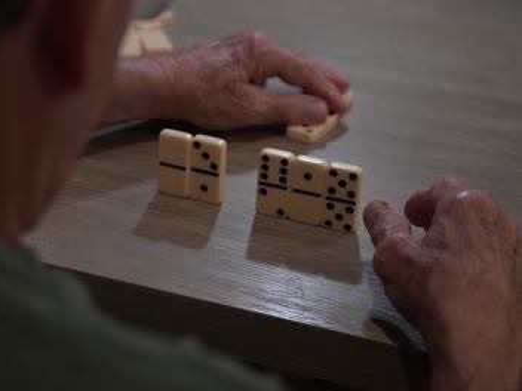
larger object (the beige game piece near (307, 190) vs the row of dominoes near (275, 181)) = row of dominoes
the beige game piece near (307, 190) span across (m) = 0.023
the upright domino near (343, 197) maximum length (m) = 0.046
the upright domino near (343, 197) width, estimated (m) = 0.024
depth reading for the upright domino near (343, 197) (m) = 0.994
